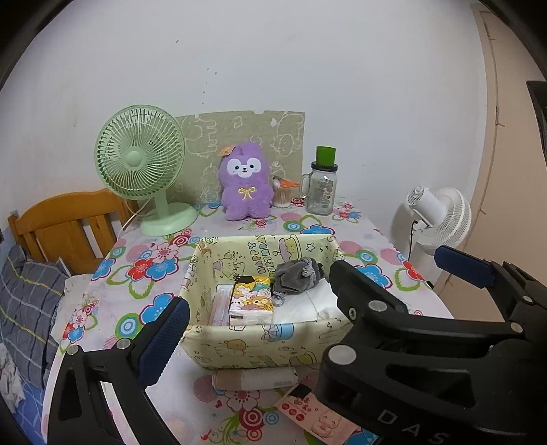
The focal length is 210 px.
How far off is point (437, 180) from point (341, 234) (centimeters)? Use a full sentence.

Point (437, 180) lies at a distance from point (341, 234) of about 70.7 centimetres.

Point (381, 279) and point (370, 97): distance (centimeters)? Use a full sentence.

The 3D distance between point (381, 279) and point (370, 97) comes to 58.6 centimetres.

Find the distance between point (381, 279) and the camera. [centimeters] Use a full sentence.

The depth of point (381, 279) is 35.7 centimetres.

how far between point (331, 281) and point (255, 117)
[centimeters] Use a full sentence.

Between point (331, 281) and point (255, 117), the distance is 57.0 centimetres.

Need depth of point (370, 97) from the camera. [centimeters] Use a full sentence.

Point (370, 97) lies at roughly 53.3 centimetres from the camera.

